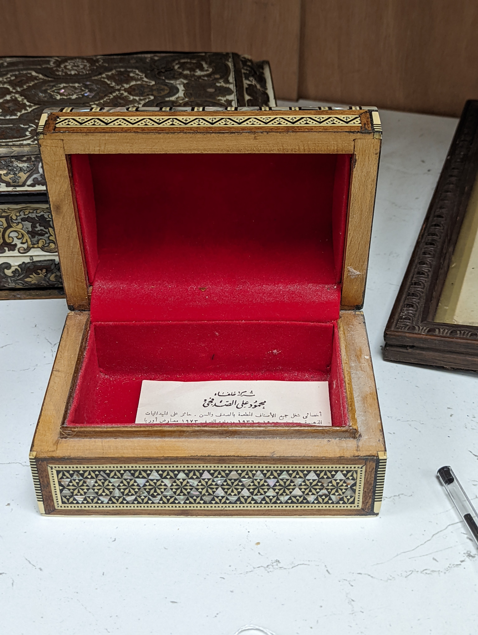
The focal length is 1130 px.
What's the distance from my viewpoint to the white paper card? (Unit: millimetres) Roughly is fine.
616 millimeters.
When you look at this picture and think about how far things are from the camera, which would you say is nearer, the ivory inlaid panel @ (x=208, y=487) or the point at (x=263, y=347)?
The ivory inlaid panel @ (x=208, y=487).
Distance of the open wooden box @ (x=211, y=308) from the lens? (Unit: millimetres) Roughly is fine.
619 millimeters.
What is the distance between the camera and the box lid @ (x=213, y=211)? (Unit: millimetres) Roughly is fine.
652 millimeters.
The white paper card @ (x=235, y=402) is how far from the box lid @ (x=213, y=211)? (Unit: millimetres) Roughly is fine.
114 millimeters.
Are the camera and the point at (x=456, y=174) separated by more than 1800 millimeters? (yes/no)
No.
